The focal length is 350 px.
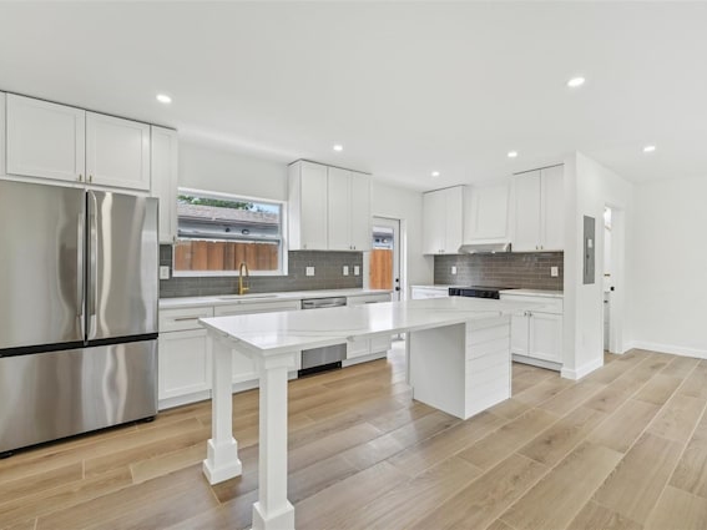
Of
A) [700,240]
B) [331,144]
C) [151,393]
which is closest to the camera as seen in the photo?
[151,393]

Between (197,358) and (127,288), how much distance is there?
32.8 inches

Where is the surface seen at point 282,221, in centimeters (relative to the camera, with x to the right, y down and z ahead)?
(-86, -53, 428)

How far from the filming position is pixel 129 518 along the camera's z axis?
170 centimetres

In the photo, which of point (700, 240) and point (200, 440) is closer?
point (200, 440)

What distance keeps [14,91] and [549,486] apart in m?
4.23

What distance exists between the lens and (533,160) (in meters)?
3.98

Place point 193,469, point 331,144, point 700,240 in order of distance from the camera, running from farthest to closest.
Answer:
1. point 700,240
2. point 331,144
3. point 193,469

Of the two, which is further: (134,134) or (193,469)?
(134,134)

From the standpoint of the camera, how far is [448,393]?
290 cm

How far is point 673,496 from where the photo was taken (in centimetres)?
186

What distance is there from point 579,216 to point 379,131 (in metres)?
2.35

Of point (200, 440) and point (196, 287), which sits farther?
point (196, 287)

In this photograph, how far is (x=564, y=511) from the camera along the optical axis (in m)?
1.74

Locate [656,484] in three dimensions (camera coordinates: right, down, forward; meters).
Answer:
(1.71, 1.23, 1.97)

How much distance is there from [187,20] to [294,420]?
266 centimetres

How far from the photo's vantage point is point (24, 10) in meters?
1.70

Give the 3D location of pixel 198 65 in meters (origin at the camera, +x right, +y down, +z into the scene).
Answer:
(-0.94, -1.22, 2.15)

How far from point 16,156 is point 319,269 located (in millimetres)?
2972

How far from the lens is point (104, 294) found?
2520 millimetres

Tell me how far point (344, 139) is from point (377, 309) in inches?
68.2

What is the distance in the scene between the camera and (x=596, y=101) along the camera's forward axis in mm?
2527

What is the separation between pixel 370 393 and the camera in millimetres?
3319
